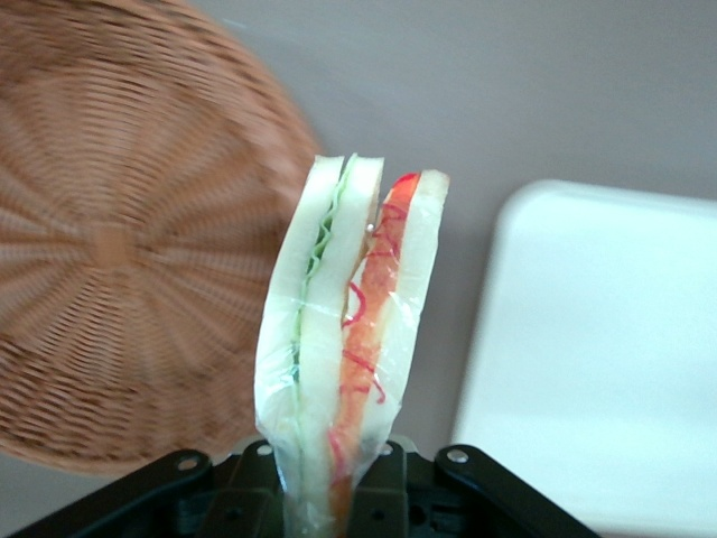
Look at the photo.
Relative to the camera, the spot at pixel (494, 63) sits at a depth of 26.9 centimetres.
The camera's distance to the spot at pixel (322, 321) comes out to 11.5 centimetres.
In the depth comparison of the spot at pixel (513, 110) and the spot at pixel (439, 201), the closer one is the spot at pixel (439, 201).
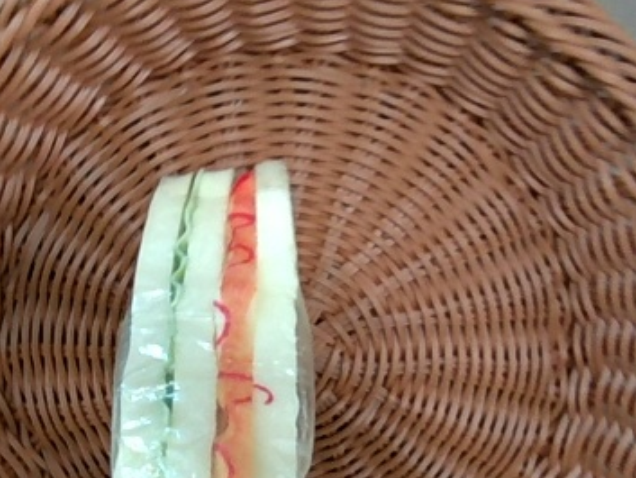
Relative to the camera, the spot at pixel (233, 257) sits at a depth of 20.8 centimetres.
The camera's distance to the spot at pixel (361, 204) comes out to 26.1 centimetres.
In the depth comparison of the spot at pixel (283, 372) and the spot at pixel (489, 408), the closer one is the spot at pixel (283, 372).
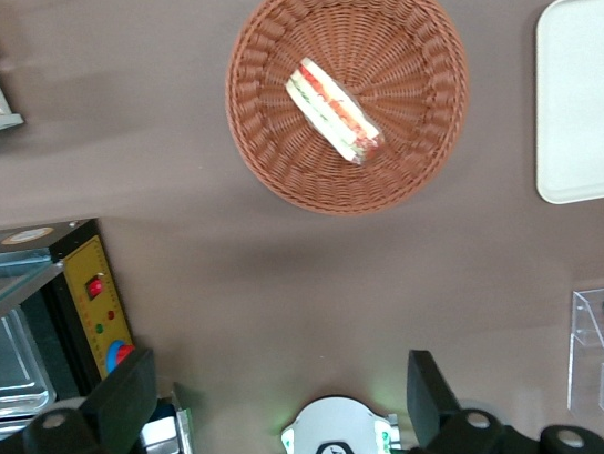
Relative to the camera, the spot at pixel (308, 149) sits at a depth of 58.3 centimetres.
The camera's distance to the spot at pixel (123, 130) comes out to 59.8 centimetres.
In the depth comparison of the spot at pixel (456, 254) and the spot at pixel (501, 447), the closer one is the spot at pixel (501, 447).
